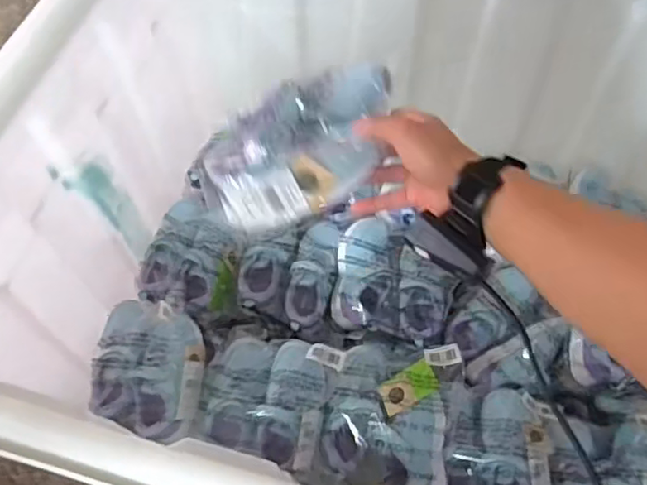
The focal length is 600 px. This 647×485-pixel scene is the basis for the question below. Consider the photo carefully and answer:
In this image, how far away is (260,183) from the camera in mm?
592

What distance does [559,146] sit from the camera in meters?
0.97

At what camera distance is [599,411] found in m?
0.92

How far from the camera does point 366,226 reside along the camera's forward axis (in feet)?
3.13

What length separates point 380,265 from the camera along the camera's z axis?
0.92 meters

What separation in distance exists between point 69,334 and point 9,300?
13.6 cm

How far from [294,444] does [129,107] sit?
1.742ft

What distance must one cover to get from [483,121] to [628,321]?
0.65 m

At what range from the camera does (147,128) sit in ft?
3.08

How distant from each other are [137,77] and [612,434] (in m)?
0.87

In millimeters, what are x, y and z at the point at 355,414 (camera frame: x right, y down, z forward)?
(43, 229, 804)

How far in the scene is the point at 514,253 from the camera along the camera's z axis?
0.44 metres

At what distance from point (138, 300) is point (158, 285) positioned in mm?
41

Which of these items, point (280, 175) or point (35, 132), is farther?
point (35, 132)

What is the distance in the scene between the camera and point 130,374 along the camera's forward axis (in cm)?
83.0

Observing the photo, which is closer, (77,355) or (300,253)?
(77,355)

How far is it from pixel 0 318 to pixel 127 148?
0.32 metres

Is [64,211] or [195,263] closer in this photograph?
[64,211]

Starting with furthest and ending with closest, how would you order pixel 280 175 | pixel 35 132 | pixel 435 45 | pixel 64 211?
pixel 435 45 → pixel 64 211 → pixel 35 132 → pixel 280 175

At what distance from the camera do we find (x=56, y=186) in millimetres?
766

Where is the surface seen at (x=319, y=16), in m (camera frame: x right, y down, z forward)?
(-0.006, -0.343, 0.916)

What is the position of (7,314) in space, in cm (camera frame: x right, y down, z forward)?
(-36.8, 8.3, 69.9)

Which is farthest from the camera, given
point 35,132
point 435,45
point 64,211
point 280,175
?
point 435,45
